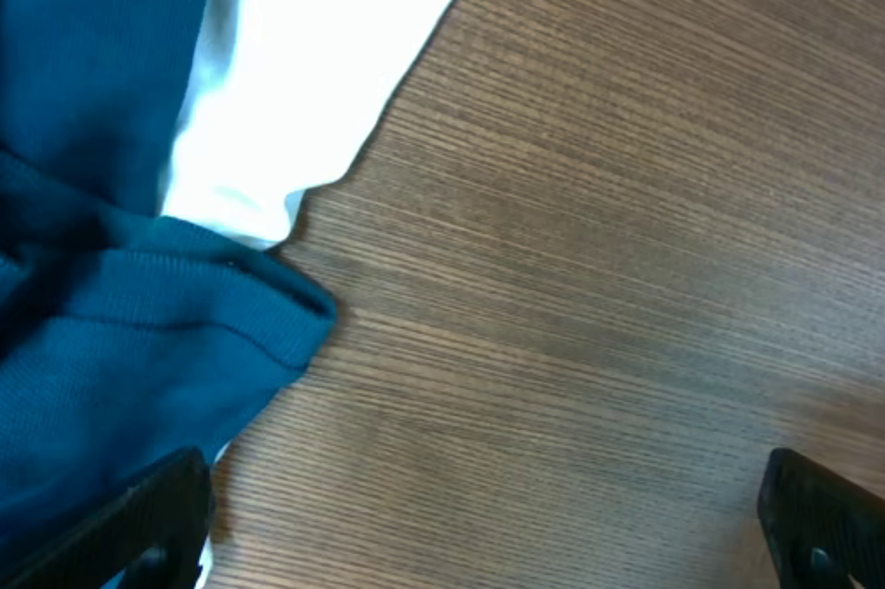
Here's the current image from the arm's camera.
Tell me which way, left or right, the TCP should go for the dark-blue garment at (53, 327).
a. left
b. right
a.
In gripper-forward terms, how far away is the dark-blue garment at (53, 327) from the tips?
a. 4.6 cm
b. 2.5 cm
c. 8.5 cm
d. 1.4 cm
a.
